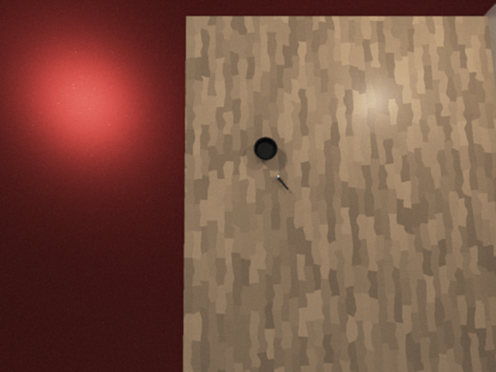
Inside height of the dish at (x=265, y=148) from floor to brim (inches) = 0.7 in
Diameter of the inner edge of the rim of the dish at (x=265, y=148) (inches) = 2.0 in
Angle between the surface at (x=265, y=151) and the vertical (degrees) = 90 degrees
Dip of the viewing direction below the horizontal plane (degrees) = 80 degrees
